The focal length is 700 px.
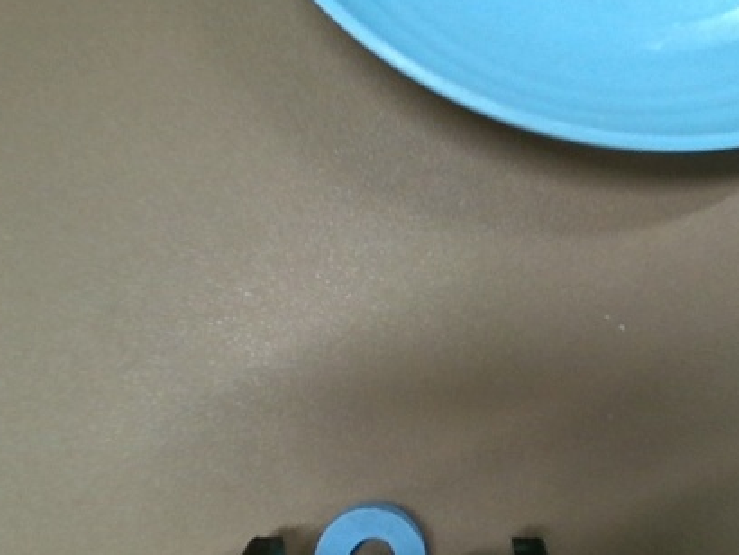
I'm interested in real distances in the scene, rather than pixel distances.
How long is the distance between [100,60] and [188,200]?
41 mm

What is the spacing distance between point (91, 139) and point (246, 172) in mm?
38

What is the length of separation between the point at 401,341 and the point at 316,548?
52 mm

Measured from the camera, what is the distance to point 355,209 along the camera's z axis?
0.169 meters

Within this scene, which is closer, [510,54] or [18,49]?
[510,54]

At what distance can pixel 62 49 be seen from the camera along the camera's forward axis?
0.179m

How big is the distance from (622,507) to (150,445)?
4.40 inches

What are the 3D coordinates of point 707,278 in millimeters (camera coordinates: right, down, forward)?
(81, 0, 160)

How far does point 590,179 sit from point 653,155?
17 millimetres

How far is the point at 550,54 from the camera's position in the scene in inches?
6.28

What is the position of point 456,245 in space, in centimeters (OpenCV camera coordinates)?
(2.1, -0.7, 16.6)

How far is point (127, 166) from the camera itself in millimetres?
175

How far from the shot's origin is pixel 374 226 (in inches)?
6.63

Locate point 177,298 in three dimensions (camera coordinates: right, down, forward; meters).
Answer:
(-0.045, 0.005, 0.170)

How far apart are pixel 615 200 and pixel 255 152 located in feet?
0.287

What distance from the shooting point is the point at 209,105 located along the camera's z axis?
0.175 m

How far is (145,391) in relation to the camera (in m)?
0.169

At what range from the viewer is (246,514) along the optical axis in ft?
0.538

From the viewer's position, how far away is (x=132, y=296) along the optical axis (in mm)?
171
